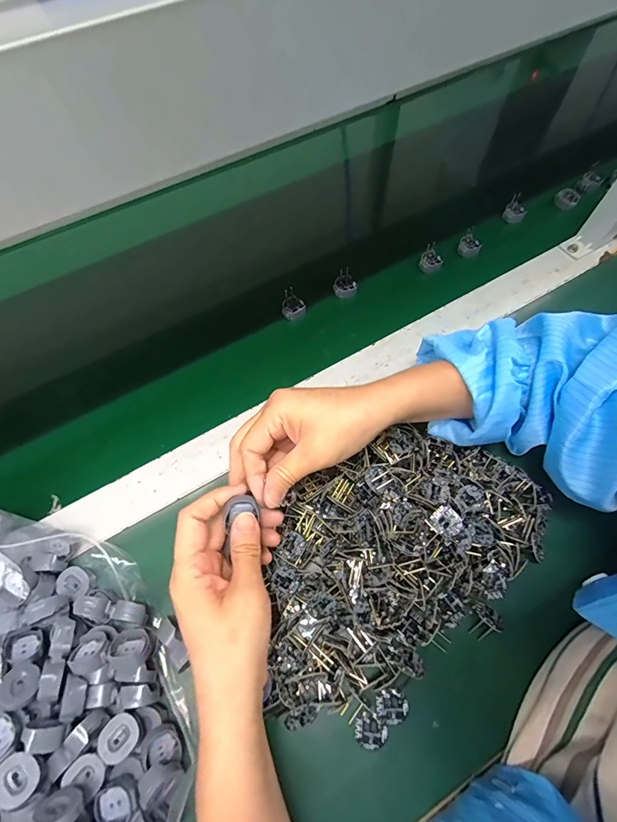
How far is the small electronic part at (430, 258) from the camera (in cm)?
48.6
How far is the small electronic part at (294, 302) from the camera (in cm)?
46.1
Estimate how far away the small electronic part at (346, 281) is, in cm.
47.8
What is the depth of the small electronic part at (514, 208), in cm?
51.7
